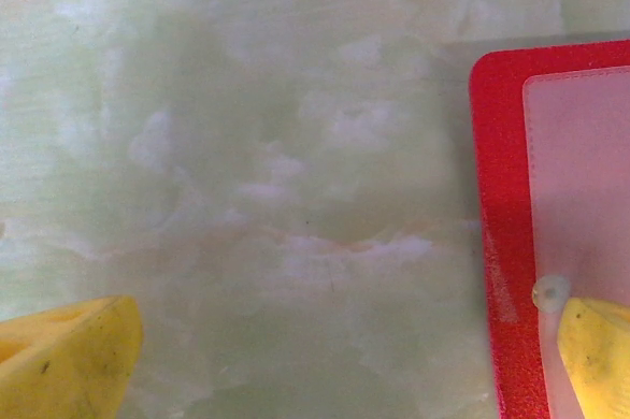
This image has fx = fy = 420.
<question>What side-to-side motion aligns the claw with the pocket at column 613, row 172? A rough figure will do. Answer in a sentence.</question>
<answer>The sideways correction needed to align the end effector with the pocket at column 613, row 172 is 0.06 m right.</answer>
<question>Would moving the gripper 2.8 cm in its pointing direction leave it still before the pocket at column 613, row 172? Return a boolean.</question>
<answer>false</answer>
